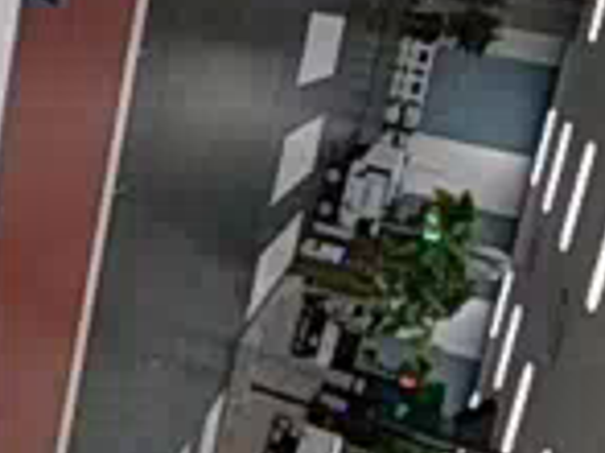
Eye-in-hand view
depth of the point at <96, 80>
Give it in feet. 9.4
Can you tell how far the point at <150, 22> is from the camera? Give it in feet. 10.5
Estimate depth: the point at <458, 6>. Give it in feet. 43.8
How far into the scene is the point at <43, 76>, counting from the camera? Give it in feet. 8.0
Is the point at <421, 154> less than 19 ft away from where the picture was taken? Write 1 for yes and 0 for no. 0
Based on this photo, what's the distance between the point at <43, 76> and the point at <150, 22>? Give it in feet. 2.8
